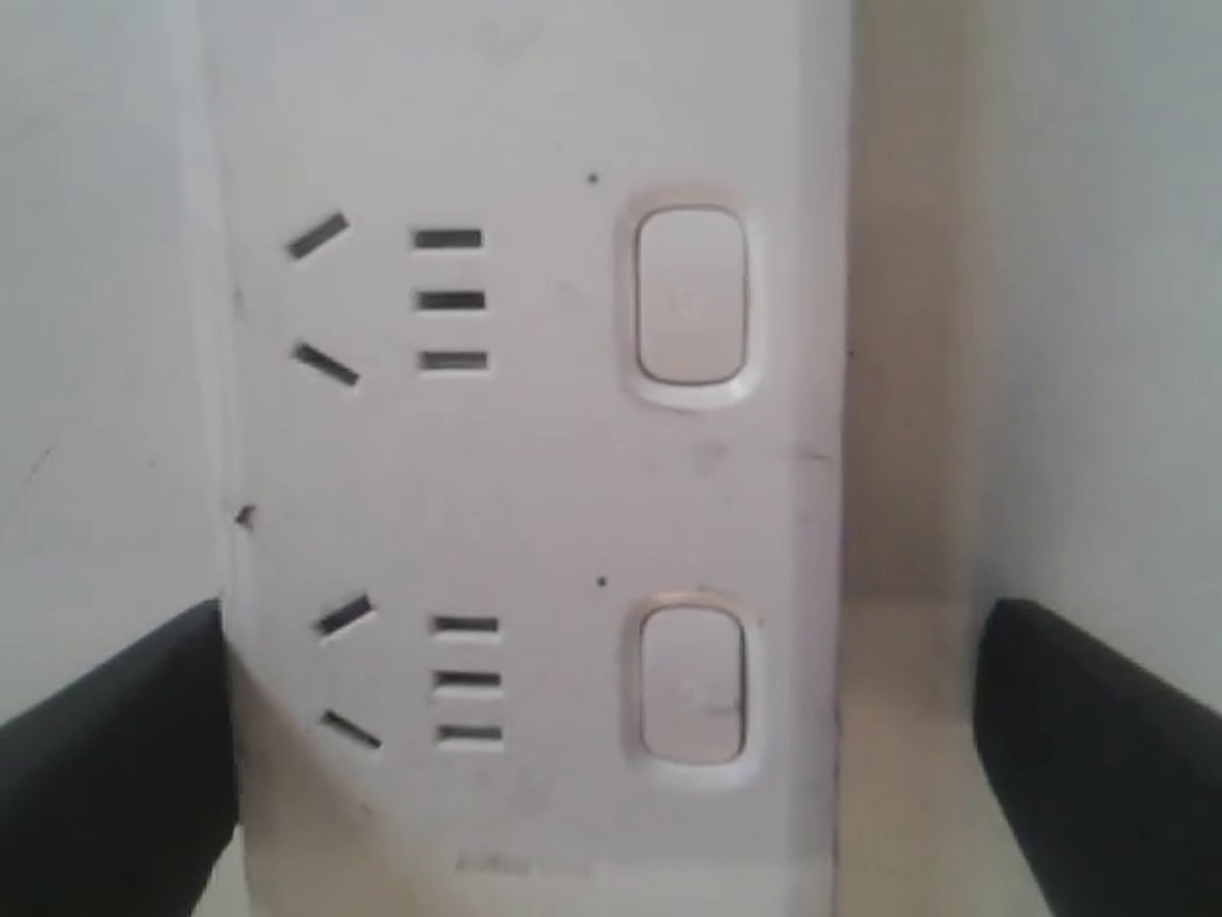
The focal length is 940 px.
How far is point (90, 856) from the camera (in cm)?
8.4
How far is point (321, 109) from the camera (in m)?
0.092
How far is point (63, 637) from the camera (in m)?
0.156
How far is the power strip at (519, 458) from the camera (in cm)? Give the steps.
Actual size ≈ 6.2 cm
Opposite edges: (235, 458), (841, 458)
Size in the image = 841 − 235 = 606 px
Distance from the camera = focal length × actual size ÷ size in the image = 940 × 6.2 ÷ 606 = 9.6 cm
